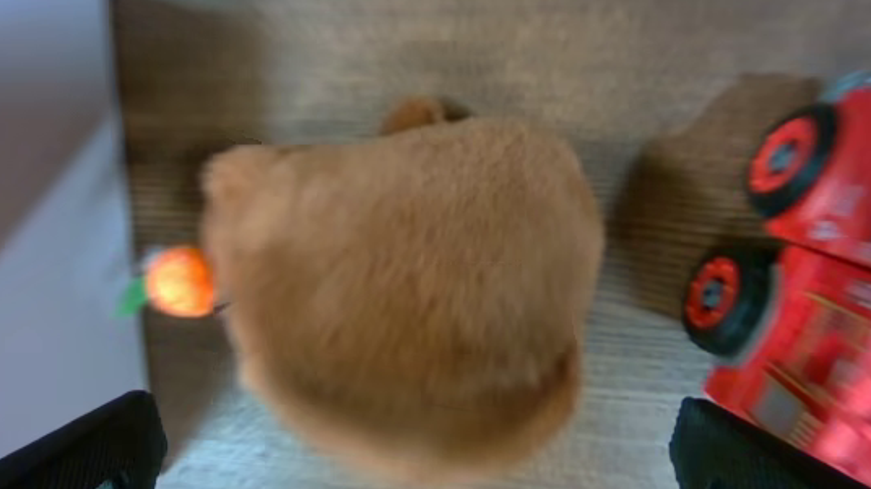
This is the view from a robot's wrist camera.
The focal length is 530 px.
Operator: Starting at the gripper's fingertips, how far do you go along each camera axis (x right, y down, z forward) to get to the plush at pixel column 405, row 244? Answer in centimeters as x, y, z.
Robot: [-0.2, -3.2, 0.6]
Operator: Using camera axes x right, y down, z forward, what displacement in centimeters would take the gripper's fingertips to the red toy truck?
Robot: [9.5, -1.4, 3.0]
